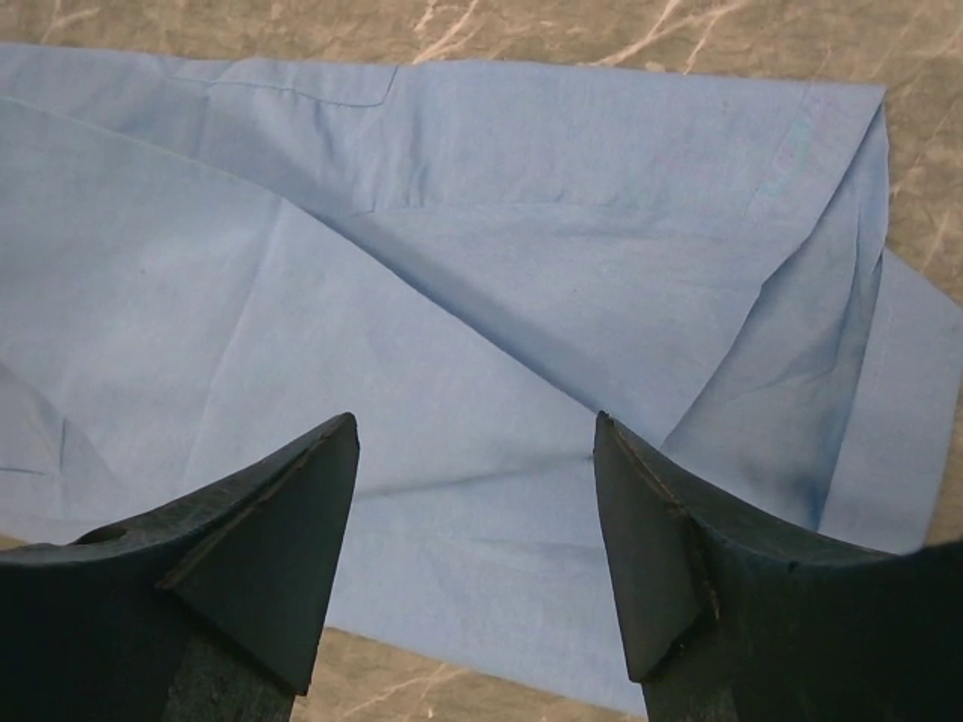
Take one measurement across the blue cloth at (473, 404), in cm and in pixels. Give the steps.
Physical size ≈ 27.3 cm
Endpoints: (464, 664), (486, 64)
Size in the image = √((486 - 464)² + (664 - 64)²) = 600 px
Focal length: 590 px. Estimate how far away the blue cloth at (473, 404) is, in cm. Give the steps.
Distance from the camera = focal length · physical size / size in the image = 590 · 27.3 / 600 = 26.8 cm
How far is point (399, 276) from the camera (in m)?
0.259
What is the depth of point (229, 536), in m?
0.079
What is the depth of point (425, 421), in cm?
26.1
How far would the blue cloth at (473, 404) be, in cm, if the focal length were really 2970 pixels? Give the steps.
Distance from the camera = focal length · physical size / size in the image = 2970 · 27.3 / 600 = 135.1 cm
